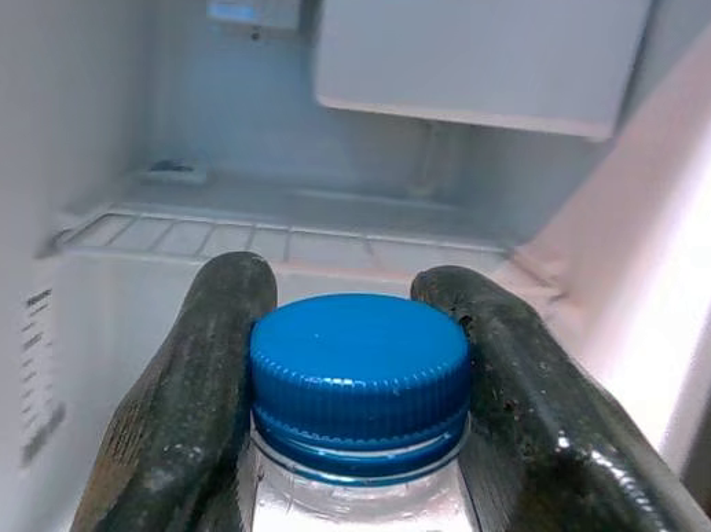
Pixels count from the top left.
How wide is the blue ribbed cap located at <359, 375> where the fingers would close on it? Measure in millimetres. 27 millimetres
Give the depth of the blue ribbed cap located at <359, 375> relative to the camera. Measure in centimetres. 6.4 centimetres
